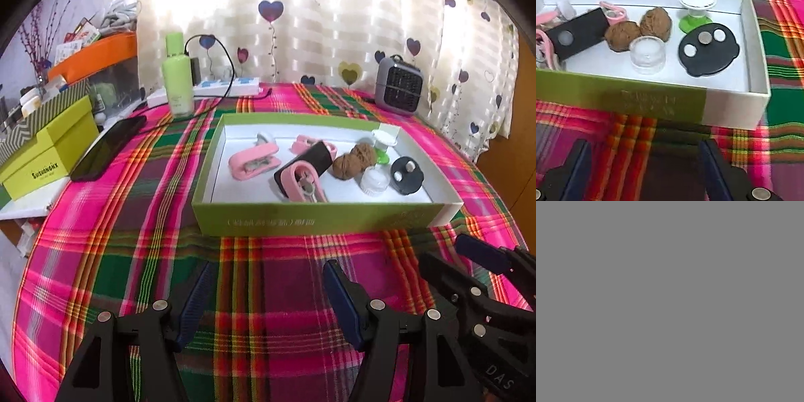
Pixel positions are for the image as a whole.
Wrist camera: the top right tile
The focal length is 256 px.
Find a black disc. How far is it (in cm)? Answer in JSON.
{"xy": [707, 50], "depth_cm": 18.6}
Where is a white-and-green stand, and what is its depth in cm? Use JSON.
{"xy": [697, 8], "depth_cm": 20.6}
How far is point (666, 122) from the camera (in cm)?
16.6
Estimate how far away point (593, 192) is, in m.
0.14
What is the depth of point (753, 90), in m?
0.17
